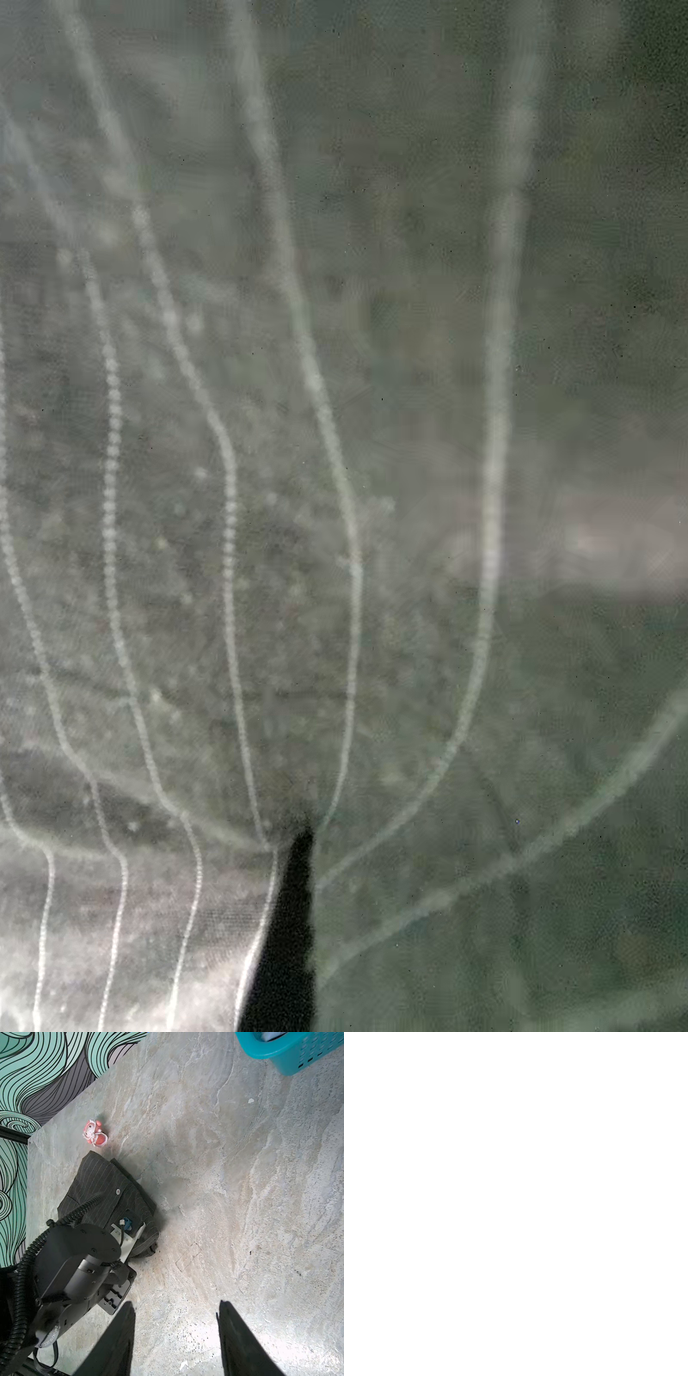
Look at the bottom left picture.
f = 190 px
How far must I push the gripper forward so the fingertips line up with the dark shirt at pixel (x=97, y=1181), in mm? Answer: 314
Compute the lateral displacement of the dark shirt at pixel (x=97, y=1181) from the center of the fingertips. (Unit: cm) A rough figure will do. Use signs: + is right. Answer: -15
